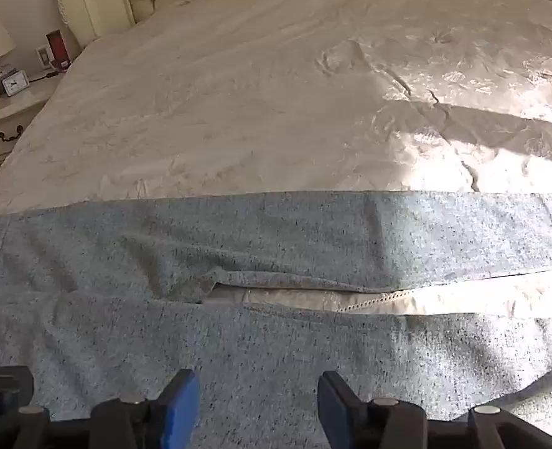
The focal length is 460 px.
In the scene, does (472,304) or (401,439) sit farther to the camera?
(472,304)

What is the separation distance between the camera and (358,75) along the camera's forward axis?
0.958 metres

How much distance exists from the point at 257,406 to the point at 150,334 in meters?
0.156

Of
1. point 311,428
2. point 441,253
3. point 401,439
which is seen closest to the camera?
point 401,439

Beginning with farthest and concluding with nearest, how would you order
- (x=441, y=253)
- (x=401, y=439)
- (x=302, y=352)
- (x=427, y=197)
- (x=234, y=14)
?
(x=234, y=14)
(x=427, y=197)
(x=441, y=253)
(x=302, y=352)
(x=401, y=439)

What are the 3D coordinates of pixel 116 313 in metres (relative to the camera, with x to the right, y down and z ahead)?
(-0.191, 0.104, 0.521)

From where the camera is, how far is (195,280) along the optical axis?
1.786 feet

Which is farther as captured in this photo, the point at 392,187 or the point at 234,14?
the point at 234,14

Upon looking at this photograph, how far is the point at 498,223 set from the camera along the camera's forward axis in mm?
548

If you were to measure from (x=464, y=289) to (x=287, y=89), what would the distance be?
0.612 metres

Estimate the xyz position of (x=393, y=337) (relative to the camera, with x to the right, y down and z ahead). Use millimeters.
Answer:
(120, 112, 448)

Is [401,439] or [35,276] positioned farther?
[35,276]

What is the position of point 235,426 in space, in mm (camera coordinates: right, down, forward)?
(-37, 187, 401)

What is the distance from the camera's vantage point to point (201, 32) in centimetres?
141.3

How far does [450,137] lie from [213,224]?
15.89 inches

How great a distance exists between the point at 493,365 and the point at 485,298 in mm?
91

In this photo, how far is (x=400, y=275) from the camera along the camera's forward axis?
20.06 inches

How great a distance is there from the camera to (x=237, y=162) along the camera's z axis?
0.734 m

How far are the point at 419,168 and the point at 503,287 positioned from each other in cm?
23.7

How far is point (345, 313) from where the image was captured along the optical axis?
0.478m

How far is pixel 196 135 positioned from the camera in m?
0.838

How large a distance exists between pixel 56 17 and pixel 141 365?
5.953 ft

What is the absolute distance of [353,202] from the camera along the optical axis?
1.995ft
